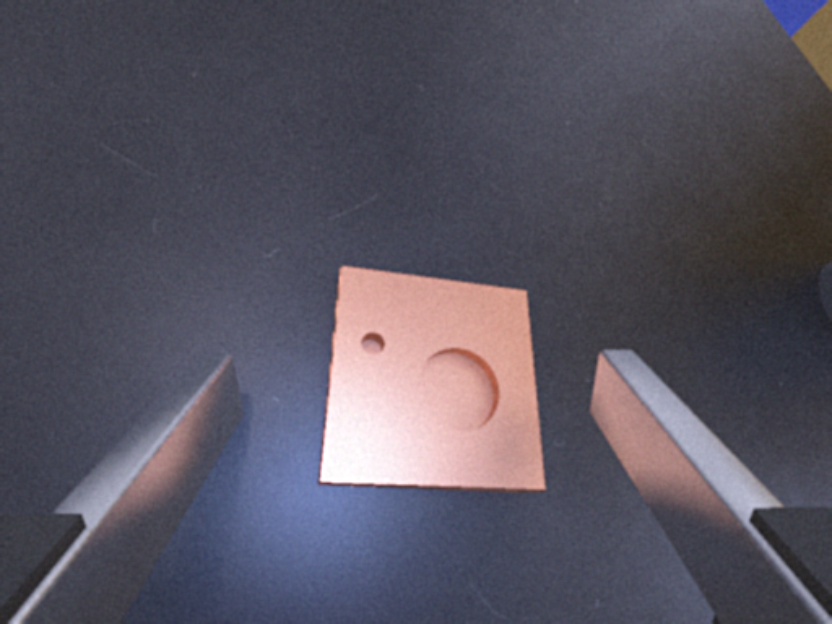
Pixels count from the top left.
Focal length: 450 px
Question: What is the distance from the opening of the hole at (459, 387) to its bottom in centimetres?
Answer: 0.5

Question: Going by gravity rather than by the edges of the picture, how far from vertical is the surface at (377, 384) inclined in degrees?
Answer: 90

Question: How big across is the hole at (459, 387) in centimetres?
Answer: 2.6

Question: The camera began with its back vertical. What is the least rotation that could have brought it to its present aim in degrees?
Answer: 62

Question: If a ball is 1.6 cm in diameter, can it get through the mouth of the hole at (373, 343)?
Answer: No

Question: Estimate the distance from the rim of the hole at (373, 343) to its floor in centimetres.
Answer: 0.7

